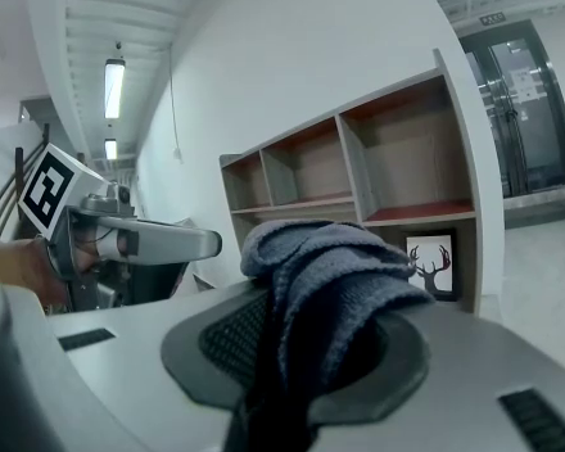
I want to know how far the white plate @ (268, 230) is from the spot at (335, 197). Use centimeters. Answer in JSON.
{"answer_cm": null}
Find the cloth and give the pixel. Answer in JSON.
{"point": [326, 274]}
